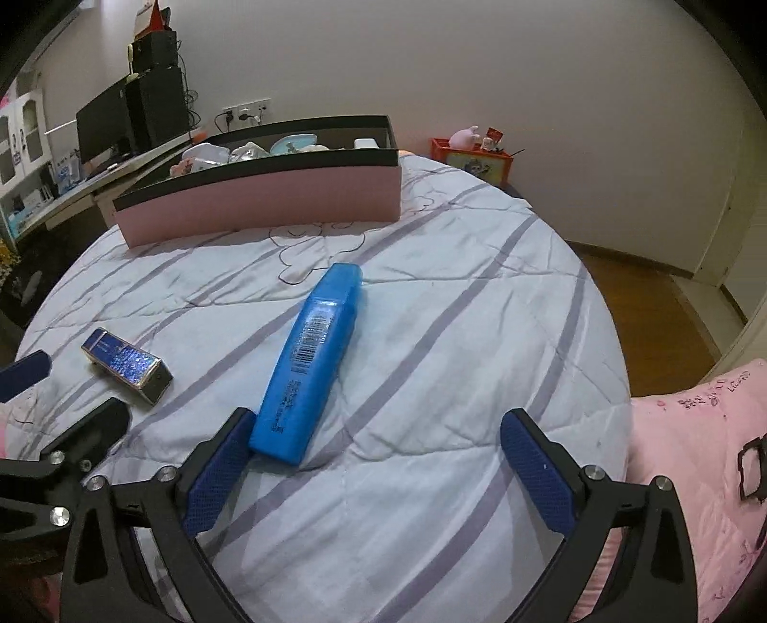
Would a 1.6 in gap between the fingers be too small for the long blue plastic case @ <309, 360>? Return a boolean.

false

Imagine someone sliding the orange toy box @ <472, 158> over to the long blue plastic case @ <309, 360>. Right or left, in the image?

left

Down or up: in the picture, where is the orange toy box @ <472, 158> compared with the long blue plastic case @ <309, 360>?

up

